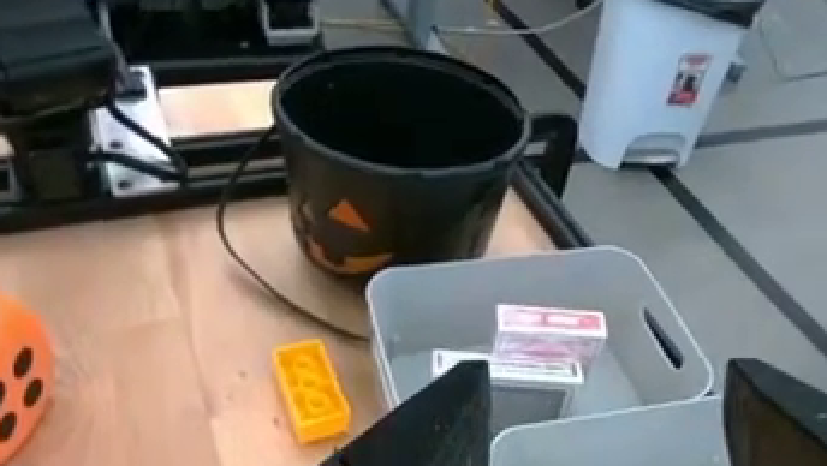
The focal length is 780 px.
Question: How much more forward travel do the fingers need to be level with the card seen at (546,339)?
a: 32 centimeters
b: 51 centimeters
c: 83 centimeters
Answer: a

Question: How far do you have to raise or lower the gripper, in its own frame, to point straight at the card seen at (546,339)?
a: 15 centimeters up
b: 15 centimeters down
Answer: b

